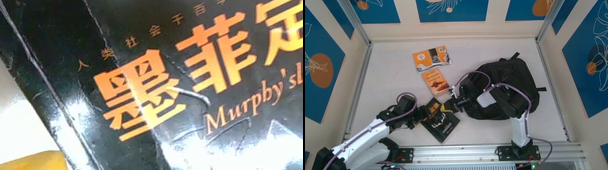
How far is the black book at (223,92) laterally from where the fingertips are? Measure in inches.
0.4 in to the right
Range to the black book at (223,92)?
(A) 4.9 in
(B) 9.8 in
(A) 4.9 in
